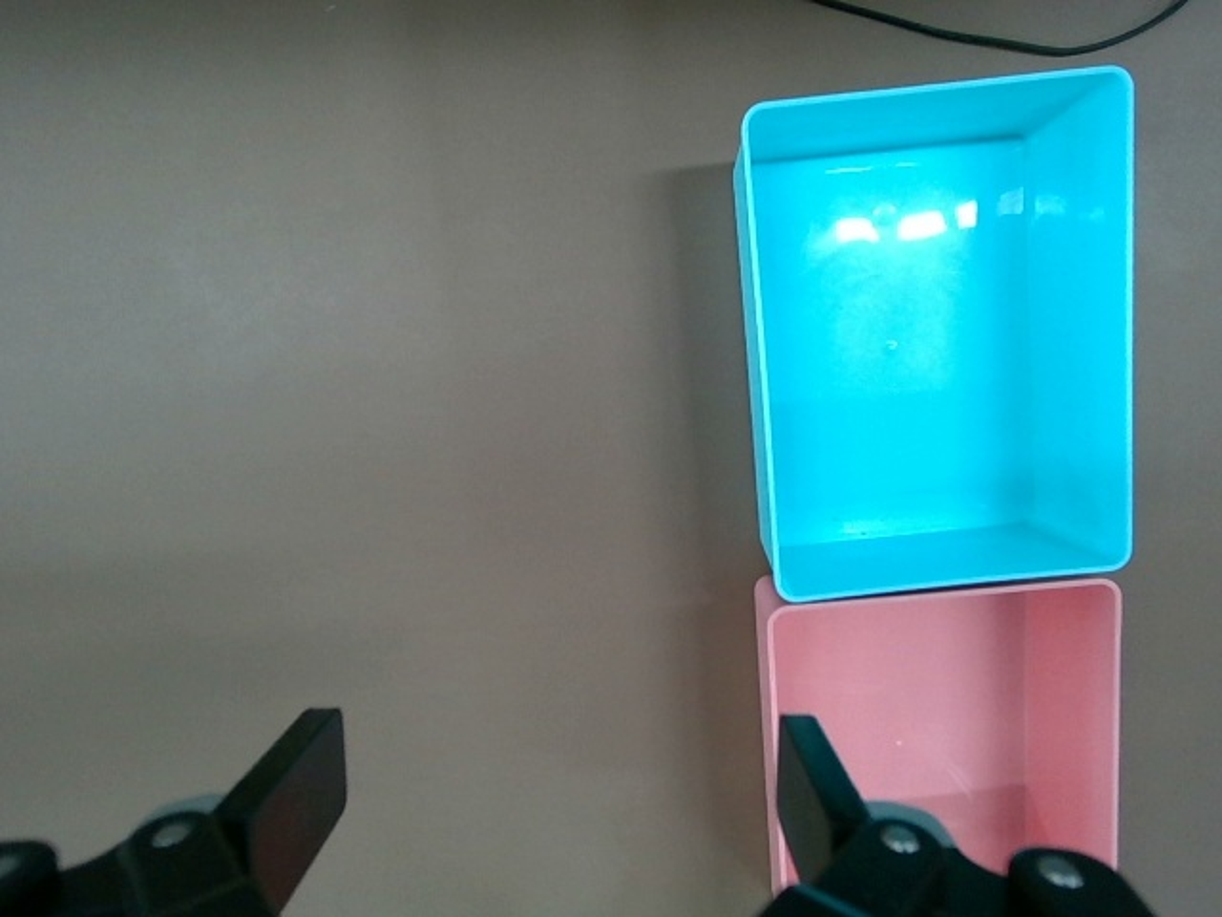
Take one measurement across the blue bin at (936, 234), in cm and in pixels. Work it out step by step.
Actual span ≈ 32.2 cm
Edge pixels: (929, 87), (966, 583)
Apparent span = √((966 - 929)² + (583 - 87)²) = 497 px
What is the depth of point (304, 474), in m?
0.585
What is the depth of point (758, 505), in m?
0.581
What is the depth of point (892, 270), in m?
0.564
